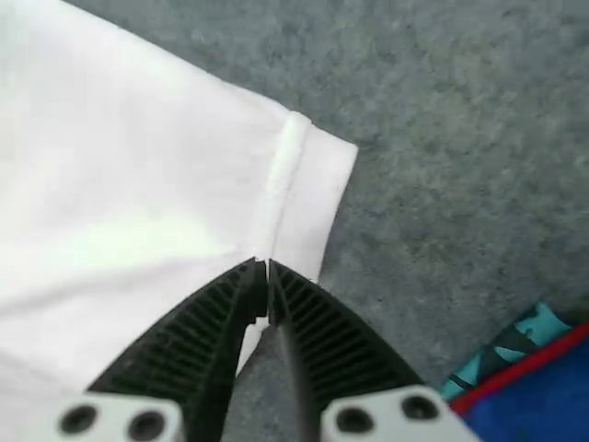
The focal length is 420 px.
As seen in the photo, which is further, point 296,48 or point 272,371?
point 272,371

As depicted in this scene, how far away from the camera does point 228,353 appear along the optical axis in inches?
3.94

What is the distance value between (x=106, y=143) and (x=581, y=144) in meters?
0.173

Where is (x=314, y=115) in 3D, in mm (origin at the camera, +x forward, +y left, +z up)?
(148, -9, 36)

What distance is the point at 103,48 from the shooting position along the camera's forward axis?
5.46 inches

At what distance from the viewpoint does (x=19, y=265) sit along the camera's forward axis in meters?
0.159

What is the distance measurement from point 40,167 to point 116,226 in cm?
3.3

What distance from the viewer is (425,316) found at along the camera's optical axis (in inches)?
6.95

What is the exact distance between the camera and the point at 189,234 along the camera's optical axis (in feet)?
0.512

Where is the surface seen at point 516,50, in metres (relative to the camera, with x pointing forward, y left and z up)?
(0.144, -0.078, 0.057)

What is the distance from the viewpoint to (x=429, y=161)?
0.155m

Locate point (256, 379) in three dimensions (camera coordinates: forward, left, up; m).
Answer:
(0.184, 0.015, -0.072)

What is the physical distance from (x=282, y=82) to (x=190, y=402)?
0.105 metres

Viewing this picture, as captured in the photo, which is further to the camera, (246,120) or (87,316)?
(87,316)

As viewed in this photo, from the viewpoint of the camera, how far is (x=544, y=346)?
6.55 inches

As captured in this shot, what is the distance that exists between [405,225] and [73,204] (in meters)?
0.125

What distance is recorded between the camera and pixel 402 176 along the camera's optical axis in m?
0.157

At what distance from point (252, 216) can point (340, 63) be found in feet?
0.203

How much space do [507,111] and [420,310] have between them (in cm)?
8.4

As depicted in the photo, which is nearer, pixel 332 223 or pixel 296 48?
pixel 296 48

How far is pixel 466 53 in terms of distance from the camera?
0.471 feet
